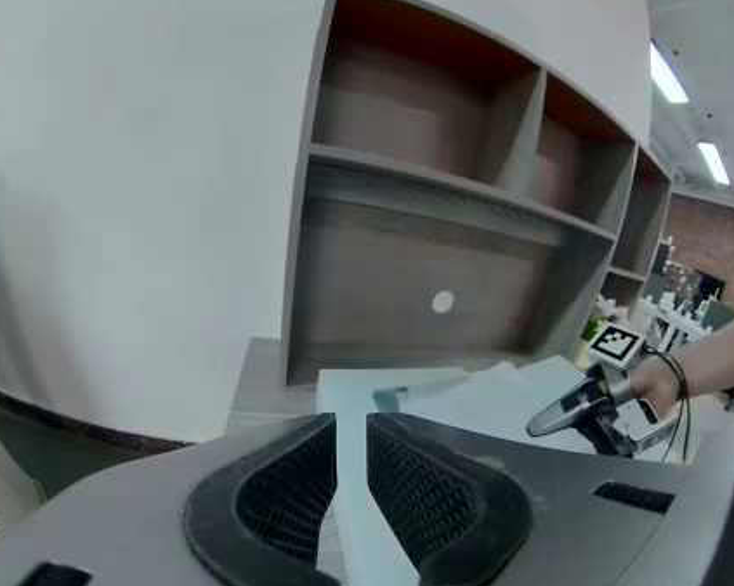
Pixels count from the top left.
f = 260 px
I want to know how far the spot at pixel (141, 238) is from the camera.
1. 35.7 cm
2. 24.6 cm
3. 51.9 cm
1
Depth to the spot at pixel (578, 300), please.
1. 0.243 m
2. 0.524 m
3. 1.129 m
2
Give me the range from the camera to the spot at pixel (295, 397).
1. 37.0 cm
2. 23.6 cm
1
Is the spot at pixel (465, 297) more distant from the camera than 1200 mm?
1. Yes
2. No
2
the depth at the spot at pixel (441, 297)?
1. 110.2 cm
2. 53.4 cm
2
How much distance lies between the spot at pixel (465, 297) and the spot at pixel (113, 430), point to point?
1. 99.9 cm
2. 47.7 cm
1
